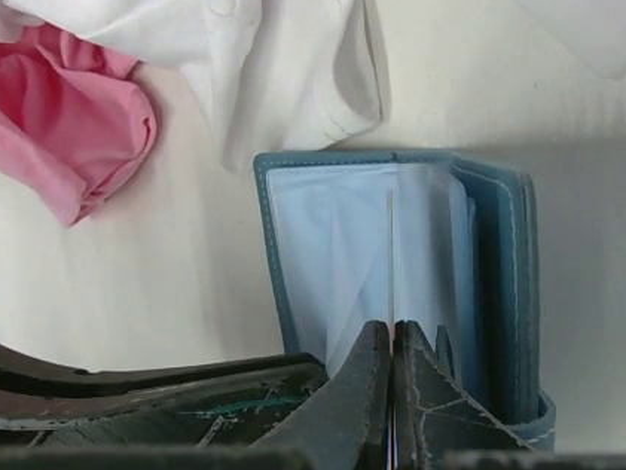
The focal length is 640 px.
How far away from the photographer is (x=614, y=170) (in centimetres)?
14.8

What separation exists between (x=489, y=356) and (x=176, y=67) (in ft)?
0.542

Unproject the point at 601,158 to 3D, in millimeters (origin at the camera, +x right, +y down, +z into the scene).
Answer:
(70, -19, 150)

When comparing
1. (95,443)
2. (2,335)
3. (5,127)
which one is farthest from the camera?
(2,335)

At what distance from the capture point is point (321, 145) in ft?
0.705

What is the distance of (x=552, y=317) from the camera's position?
6.50 inches

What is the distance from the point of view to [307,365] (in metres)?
0.214

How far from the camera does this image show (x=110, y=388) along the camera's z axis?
0.215 meters

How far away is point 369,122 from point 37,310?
0.991ft

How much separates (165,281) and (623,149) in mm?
217

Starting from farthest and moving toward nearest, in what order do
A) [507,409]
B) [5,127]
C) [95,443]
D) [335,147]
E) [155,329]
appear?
[155,329] → [5,127] → [335,147] → [95,443] → [507,409]

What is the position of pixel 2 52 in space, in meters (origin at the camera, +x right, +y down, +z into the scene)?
(-0.139, -0.082, 0.315)

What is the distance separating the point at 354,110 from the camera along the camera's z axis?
0.639ft

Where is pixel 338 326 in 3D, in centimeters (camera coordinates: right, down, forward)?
(0.9, 2.9, 20.5)

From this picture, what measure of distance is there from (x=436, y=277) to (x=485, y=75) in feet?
0.184

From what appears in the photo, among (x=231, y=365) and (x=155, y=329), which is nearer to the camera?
(x=231, y=365)

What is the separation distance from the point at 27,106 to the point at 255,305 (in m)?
0.146

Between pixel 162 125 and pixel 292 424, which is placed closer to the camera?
pixel 292 424

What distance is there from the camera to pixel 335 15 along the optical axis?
19.8 cm

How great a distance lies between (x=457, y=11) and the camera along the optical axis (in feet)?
0.570

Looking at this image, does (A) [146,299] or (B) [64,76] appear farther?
(A) [146,299]

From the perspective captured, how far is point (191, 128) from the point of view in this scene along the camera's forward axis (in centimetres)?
27.2

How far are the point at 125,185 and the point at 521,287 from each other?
216mm
